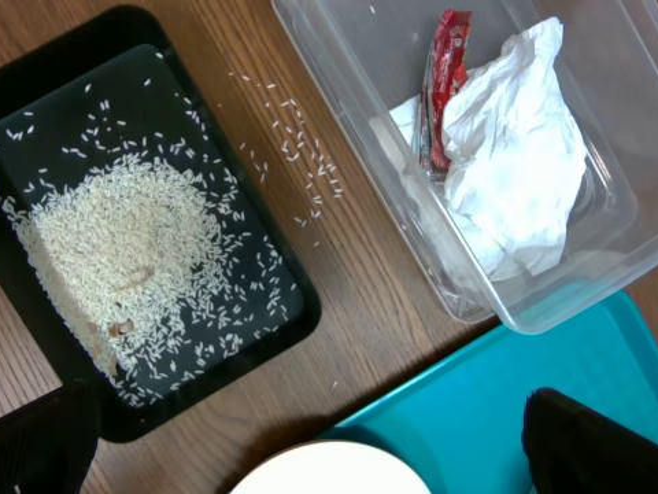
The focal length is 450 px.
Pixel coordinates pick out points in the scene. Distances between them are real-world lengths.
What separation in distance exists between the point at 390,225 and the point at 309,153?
3.49 inches

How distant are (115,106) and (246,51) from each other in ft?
0.36

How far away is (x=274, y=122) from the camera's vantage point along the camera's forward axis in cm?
35.7

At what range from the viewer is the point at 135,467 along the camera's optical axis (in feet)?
1.13

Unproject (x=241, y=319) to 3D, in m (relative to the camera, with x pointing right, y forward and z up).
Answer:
(-0.070, 0.353, -0.057)

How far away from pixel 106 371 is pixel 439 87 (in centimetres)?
34.0

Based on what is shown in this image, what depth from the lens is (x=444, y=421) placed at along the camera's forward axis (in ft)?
1.23

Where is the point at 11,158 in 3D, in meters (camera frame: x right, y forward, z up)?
(-0.244, 0.331, 0.068)

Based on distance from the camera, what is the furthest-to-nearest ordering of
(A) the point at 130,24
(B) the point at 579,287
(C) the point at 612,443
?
(A) the point at 130,24 → (B) the point at 579,287 → (C) the point at 612,443

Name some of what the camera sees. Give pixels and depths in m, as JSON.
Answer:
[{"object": "napkin", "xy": [518, 163], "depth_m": 0.332}]

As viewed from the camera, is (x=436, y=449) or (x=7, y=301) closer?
(x=7, y=301)

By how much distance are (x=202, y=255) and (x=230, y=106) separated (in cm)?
12.1

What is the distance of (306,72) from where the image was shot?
1.178 feet

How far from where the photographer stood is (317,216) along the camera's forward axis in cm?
36.2

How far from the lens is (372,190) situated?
0.37 metres

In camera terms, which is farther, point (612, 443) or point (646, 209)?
point (646, 209)

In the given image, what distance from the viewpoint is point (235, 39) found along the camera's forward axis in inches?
13.86

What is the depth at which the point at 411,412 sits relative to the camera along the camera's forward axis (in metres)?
0.37
